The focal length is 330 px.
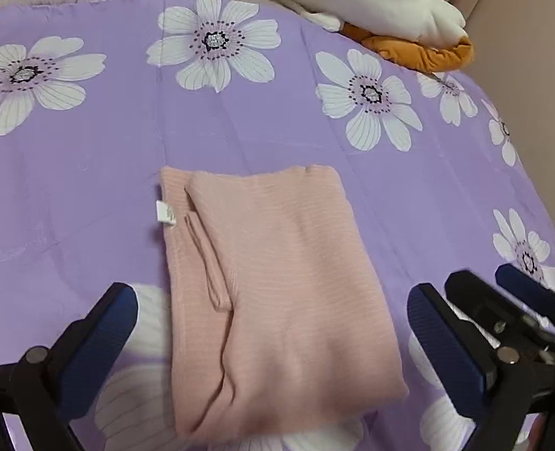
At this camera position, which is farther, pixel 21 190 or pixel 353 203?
pixel 353 203

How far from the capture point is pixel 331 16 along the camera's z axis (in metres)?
0.605

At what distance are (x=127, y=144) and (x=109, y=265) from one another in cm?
15.0

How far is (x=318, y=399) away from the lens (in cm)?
23.5

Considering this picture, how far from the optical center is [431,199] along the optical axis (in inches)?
18.09

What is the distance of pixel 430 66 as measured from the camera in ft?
2.052

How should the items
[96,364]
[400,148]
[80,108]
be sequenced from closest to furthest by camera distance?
[96,364] → [80,108] → [400,148]

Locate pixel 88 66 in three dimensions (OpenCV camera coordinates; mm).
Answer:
(-278, -224, 372)

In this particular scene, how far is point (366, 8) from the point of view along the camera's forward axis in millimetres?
553

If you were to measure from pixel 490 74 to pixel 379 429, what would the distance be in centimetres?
159.7

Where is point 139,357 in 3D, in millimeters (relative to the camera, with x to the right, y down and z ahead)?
(-100, 99, 208)

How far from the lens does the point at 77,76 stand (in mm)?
353

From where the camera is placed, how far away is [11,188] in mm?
235

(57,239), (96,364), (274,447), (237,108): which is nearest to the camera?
(96,364)

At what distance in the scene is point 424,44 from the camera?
2.004ft

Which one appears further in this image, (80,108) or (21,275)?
(80,108)

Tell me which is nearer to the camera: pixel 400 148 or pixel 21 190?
pixel 21 190

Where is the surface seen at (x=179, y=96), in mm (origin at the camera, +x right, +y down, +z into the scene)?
(-133, -173, 400)

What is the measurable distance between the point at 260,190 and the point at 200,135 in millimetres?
106

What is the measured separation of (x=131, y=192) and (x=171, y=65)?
25.9 centimetres

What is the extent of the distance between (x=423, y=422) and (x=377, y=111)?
47.9cm

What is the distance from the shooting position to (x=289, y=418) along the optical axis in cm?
21.9

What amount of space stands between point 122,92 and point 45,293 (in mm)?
284
